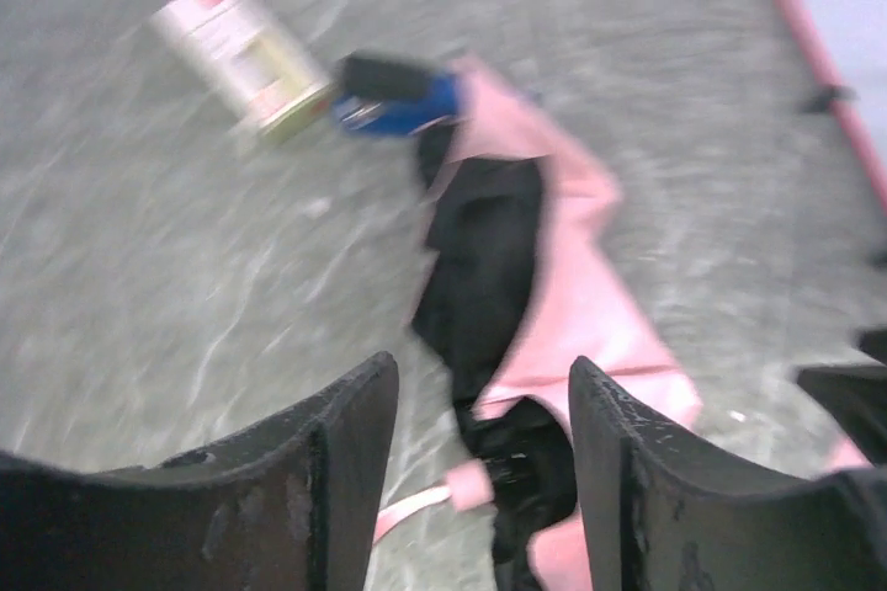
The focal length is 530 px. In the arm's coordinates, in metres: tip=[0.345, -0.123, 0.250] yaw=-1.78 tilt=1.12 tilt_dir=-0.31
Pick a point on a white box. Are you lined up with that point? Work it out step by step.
White box: pixel (243, 60)
Going straight down, the gripper lands at: (430, 395)
Offset right in the image: about -0.141 m
Offset up in the image: about 0.223 m
Image right, in the arm's axes = (cos(yaw), sin(yaw)) = (cos(-1.78), sin(-1.78)) = (-0.208, -0.978)
Image up, in the arm's axes = (-sin(yaw), cos(yaw)) = (0.978, -0.208)
Move = offset right * image right + offset up * image up = -0.141 * (-0.208, -0.978) + 0.223 * (0.978, -0.208) = (0.247, 0.092) m
Target = tip + move = (0.345, -0.123) + (0.247, 0.092) = (0.592, -0.031) m
Length of the move = sqrt(0.247^2 + 0.092^2) = 0.264 m
Lined up (within 0.02 m)? 0.264 >= 0.02, so no
